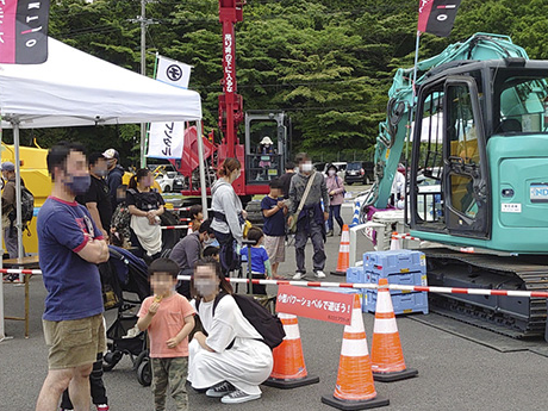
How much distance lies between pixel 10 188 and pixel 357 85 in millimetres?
37427

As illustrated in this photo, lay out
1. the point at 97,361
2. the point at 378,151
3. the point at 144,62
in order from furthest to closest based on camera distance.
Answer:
the point at 144,62 > the point at 378,151 > the point at 97,361

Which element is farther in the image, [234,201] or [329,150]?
[329,150]

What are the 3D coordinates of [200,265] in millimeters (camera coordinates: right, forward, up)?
(-578, 6537, -474)

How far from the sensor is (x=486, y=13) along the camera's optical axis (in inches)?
2256

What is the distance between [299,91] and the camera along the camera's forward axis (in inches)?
1839

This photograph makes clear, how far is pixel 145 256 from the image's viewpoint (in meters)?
10.8

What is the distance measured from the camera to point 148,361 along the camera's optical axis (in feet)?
23.4

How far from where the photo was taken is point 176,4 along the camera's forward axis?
51985 millimetres

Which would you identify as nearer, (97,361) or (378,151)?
(97,361)

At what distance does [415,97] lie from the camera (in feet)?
33.8

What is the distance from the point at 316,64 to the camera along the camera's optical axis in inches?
1873

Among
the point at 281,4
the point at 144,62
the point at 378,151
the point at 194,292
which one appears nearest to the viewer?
the point at 194,292

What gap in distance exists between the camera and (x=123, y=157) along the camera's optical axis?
51.9 metres

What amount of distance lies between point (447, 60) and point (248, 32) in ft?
127

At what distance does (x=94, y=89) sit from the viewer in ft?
31.4

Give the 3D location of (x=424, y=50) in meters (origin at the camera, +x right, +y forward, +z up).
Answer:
(9.78, 51.57, 10.07)

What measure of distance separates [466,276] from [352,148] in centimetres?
3951

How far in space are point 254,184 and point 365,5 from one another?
36.2 meters

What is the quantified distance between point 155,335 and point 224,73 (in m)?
13.6

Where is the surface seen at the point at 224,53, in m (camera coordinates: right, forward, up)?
(-1.12, 18.56, 3.49)

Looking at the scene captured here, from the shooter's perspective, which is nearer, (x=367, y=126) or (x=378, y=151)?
(x=378, y=151)

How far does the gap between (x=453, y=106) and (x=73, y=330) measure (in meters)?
5.78
